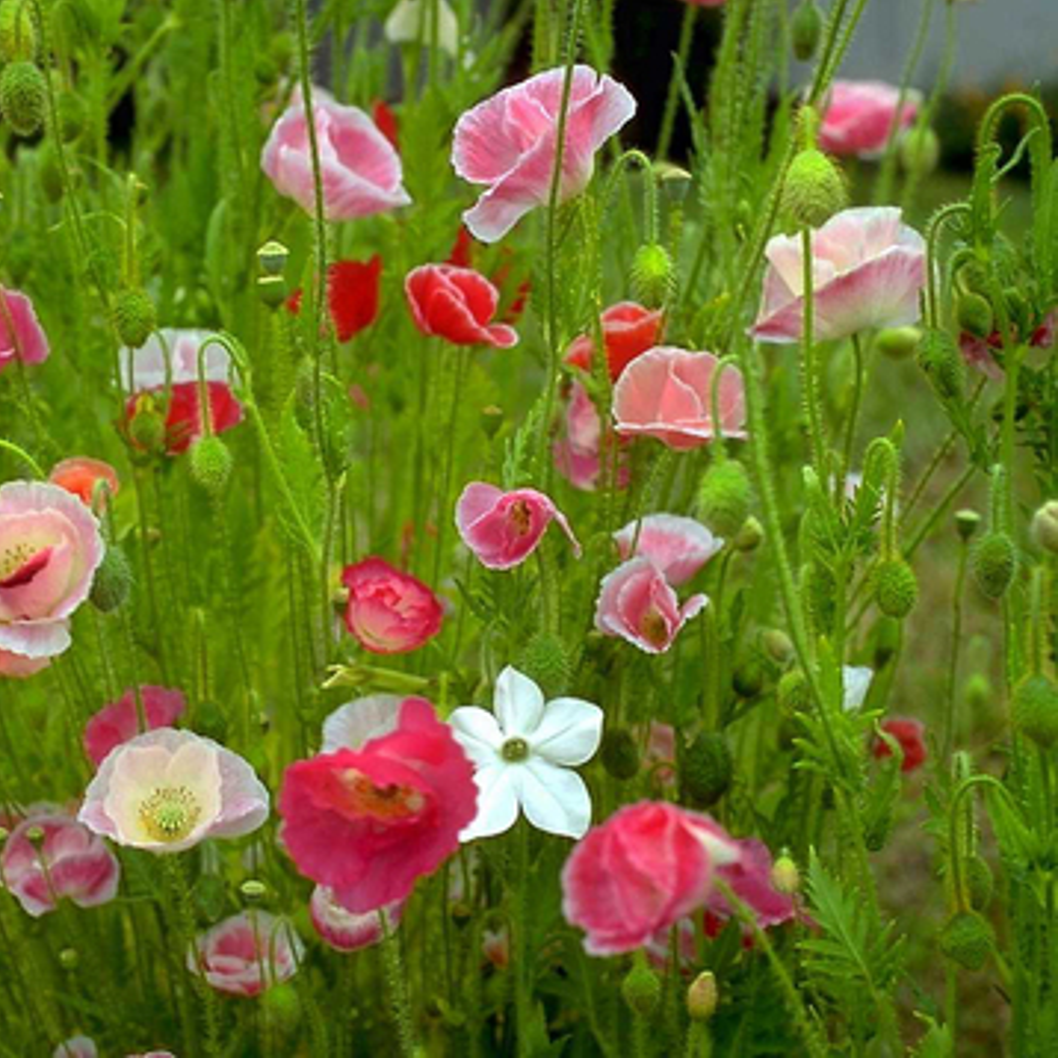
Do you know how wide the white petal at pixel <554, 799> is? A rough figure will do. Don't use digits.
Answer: Two centimetres.
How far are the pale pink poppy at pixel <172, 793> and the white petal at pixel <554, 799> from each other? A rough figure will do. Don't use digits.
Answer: Fifteen centimetres.
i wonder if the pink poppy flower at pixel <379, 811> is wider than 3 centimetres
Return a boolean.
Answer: True
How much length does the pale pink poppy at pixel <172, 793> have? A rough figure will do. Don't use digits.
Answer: Six centimetres.
